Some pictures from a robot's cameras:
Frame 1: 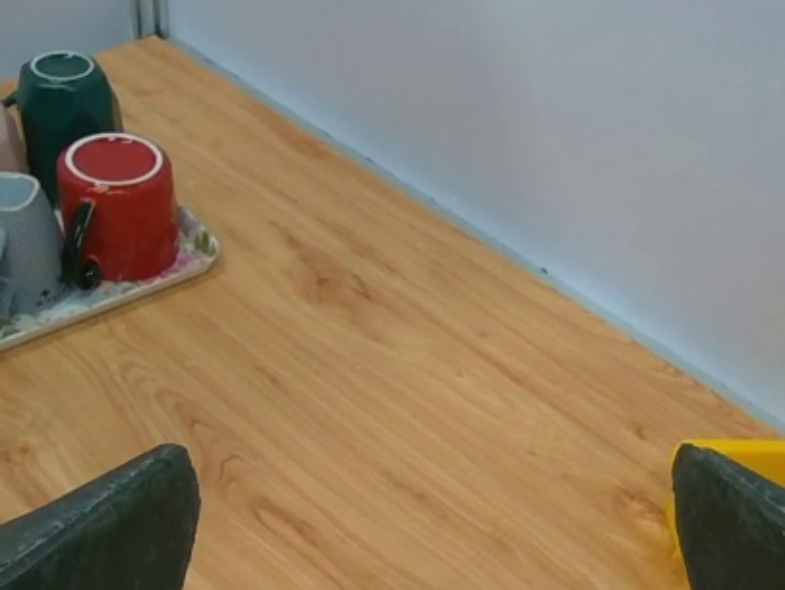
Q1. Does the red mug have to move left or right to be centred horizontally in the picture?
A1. right

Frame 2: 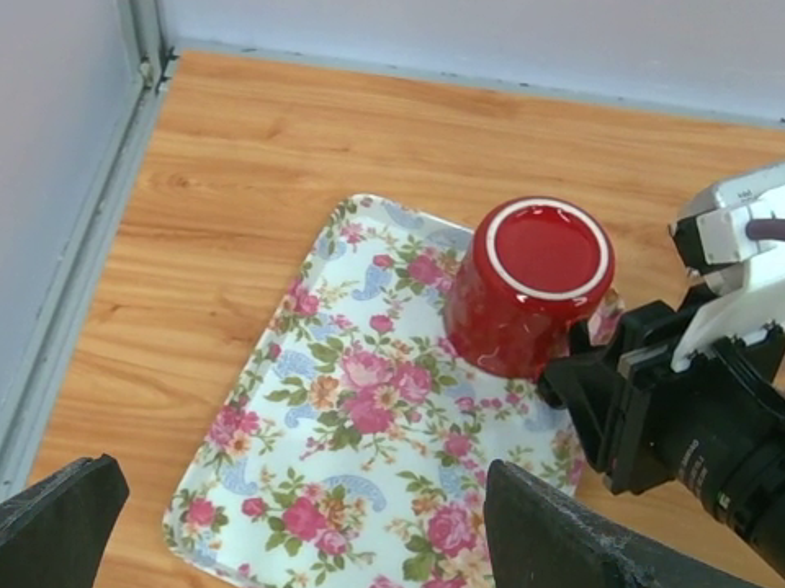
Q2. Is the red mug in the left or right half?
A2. right

